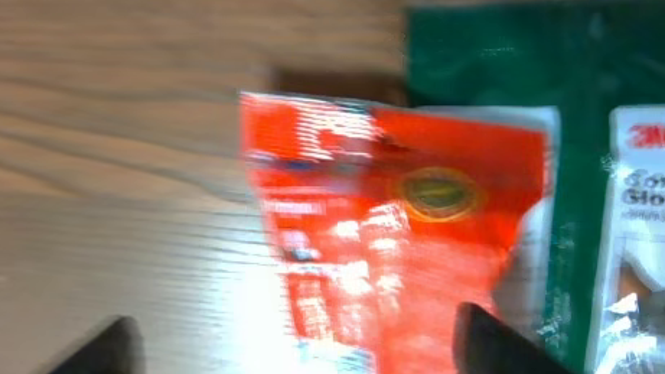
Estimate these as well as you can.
Depth estimate for the green package at (x=580, y=181), please. Answer in cm. Roughly is fine. Digits only.
Answer:
18
Is the red packet at (x=391, y=238) at less than 35 cm from the camera? True or false?
Answer:
true
Identify the one closer to the camera: the surface at (x=31, y=94) or the surface at (x=573, y=148).
Answer:
surface at (x=573, y=148)
What's the range from the camera to the surface at (x=358, y=29) in cm? Roughly is fine. Digits only.
Answer:
20
